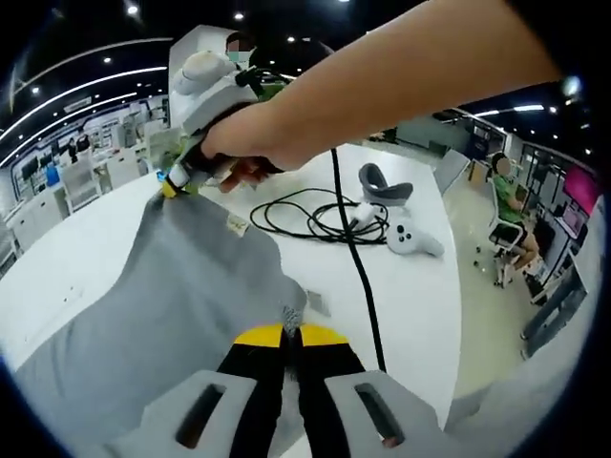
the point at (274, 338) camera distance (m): 0.091
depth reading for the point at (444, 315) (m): 0.242
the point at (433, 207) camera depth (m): 0.579
